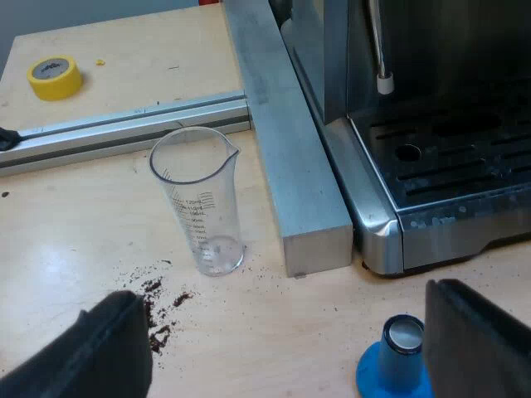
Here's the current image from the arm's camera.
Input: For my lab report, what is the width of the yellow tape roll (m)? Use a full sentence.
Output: In reality, the yellow tape roll is 0.055 metres wide.
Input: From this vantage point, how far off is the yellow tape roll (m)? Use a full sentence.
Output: The camera sees the yellow tape roll at a depth of 0.567 metres.
